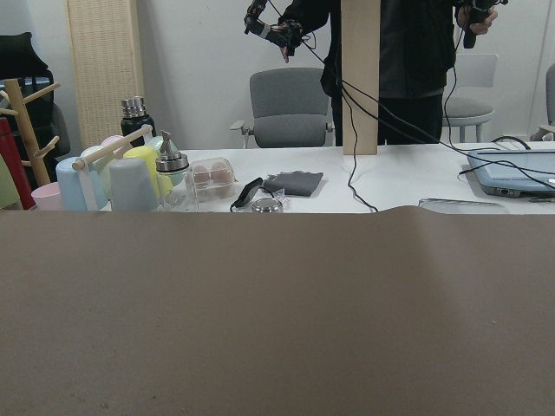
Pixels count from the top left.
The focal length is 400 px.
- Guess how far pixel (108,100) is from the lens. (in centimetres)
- Depth: 224.0 centimetres.
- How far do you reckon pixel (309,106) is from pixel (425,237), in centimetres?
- They're about 182.1 centimetres apart.
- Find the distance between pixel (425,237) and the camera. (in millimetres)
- Depth: 477 millimetres.
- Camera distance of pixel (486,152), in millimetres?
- 954 millimetres from the camera.
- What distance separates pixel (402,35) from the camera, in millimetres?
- 1235 millimetres, roughly.
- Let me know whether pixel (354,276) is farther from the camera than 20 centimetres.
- Yes.
